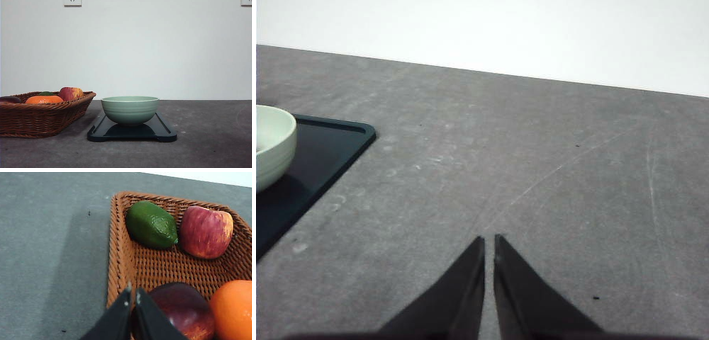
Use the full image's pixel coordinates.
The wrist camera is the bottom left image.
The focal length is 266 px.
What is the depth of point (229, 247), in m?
0.381
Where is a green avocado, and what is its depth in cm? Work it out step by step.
Location: (151, 225)
Opposite edges: (127, 211), (177, 242)
Size in the image = √((177 - 127)² + (242 - 211)²) = 59 px
Physical size ≈ 8.3 cm
Depth = focal length × physical size / size in the image = 266 × 8.3 / 59 = 37.4 cm
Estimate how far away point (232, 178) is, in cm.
75.6
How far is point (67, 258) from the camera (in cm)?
34.8
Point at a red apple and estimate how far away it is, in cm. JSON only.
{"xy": [205, 231], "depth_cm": 34.3}
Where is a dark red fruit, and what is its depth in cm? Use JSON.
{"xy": [184, 310], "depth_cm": 20.8}
